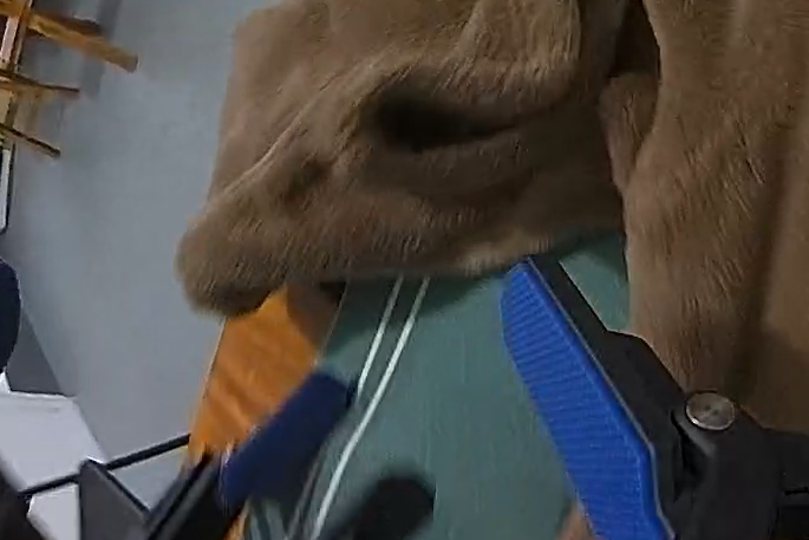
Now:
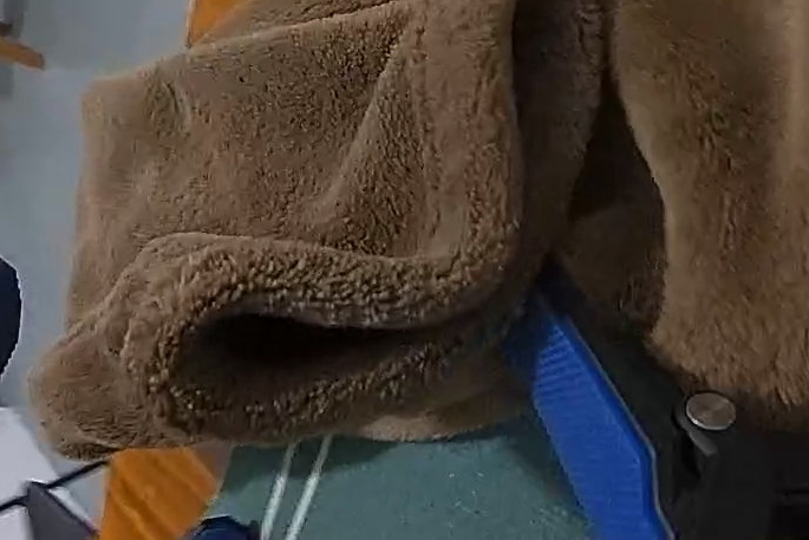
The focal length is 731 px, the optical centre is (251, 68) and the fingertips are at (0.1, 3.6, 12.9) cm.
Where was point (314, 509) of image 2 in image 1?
[404, 358]
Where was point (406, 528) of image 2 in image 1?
[481, 365]
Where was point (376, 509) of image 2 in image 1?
[456, 351]
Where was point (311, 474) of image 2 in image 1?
[405, 324]
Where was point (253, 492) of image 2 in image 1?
[351, 351]
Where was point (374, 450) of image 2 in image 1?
[462, 291]
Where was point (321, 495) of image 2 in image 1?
[412, 343]
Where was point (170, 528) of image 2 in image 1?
[265, 405]
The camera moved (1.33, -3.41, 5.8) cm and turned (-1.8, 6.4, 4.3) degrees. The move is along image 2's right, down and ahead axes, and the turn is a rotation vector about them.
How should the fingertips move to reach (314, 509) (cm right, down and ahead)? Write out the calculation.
In image 1: (404, 358)
Lens distortion: too large to triangulate
Estimated depth ~ 15.9 cm
Right of the camera ~ 1.6 cm
Down from the camera ~ 11.1 cm
Offset = (right, down, depth) - fingertips = (1.6, 11.1, 15.9) - (0.1, 3.6, 12.9) = (1.5, 7.5, 3.0) cm
Is that point where the fingertips would close? no
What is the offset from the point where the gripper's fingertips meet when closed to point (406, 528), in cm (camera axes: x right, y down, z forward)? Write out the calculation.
In image 1: (481, 365)
Lens distortion: too large to triangulate
Estimated depth ~ 13.6 cm
Right of the camera ~ 3.5 cm
Down from the camera ~ 10.2 cm
Offset = (right, down, depth) - fingertips = (3.5, 10.2, 13.6) - (0.1, 3.6, 12.9) = (3.4, 6.6, 0.7) cm
Is that point where the fingertips would close? no
